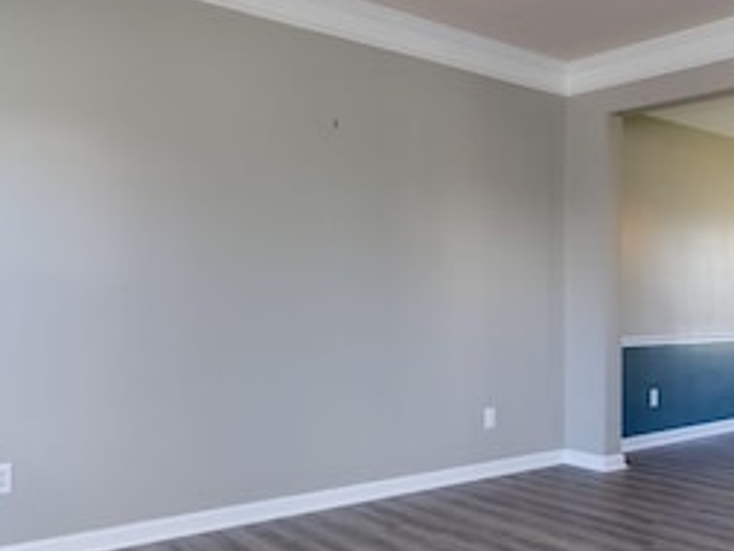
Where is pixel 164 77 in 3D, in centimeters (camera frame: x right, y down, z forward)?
(-90, -91, 383)

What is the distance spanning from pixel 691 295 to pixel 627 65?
2.27 metres

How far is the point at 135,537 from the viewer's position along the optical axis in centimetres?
368

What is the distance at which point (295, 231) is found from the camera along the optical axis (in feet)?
13.7

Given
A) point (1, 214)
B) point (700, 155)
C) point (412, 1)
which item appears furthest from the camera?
point (700, 155)

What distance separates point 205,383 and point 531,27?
2745 millimetres

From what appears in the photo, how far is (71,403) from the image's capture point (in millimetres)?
3554

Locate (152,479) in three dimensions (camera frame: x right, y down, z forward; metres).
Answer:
(-0.94, 0.94, 3.74)

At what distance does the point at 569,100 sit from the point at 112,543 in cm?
390

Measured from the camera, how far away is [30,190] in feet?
11.5

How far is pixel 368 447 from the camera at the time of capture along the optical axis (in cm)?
438

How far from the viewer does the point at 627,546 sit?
3421mm

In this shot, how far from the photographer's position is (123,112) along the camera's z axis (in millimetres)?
3718

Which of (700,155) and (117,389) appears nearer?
(117,389)

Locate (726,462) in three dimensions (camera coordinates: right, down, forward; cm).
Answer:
(255, 132, 517)

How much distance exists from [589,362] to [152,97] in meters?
3.11

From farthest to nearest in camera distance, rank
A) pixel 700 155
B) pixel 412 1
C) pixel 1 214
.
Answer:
pixel 700 155 → pixel 412 1 → pixel 1 214

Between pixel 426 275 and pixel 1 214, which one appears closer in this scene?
pixel 1 214

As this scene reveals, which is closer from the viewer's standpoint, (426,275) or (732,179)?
(426,275)

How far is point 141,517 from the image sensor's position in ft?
12.1

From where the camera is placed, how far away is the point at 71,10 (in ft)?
11.9

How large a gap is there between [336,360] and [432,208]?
1.10m

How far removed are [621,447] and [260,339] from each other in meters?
2.82
